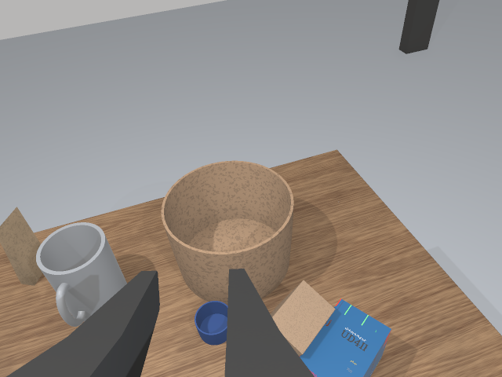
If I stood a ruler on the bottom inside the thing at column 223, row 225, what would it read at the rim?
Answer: approx. 12 centimetres
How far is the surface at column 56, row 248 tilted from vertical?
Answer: approx. 0 degrees
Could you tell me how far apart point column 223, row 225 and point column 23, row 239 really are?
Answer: approx. 29 centimetres
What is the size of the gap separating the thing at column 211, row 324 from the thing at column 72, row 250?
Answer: approx. 12 centimetres
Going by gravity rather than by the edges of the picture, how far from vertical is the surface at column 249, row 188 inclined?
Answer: approx. 2 degrees
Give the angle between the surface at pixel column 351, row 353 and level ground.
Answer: approx. 0 degrees
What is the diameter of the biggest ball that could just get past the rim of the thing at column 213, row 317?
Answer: approx. 4 centimetres
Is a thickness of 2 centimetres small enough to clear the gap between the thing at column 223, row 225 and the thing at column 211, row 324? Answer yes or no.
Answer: no
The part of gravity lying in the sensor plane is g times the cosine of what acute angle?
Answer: approx. 42 degrees
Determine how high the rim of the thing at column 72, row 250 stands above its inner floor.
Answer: approx. 11 centimetres
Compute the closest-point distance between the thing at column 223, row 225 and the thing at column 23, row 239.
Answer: approx. 20 centimetres
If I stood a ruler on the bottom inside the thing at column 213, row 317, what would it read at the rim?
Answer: approx. 3 centimetres
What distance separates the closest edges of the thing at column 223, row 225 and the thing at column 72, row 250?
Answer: approx. 7 centimetres
